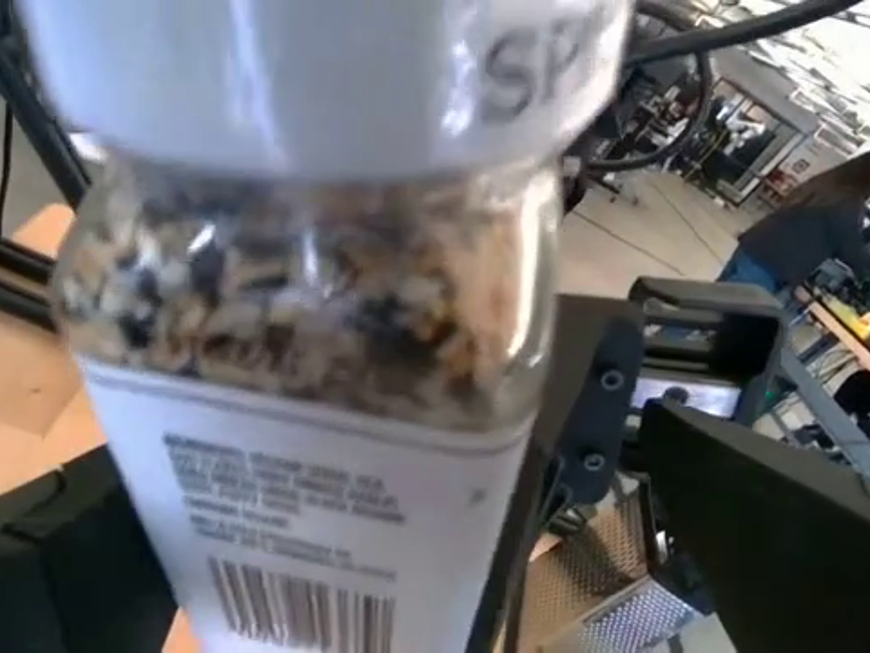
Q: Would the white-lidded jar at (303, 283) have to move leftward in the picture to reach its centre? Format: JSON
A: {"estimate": "no"}
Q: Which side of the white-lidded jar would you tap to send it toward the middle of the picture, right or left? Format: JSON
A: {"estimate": "left"}
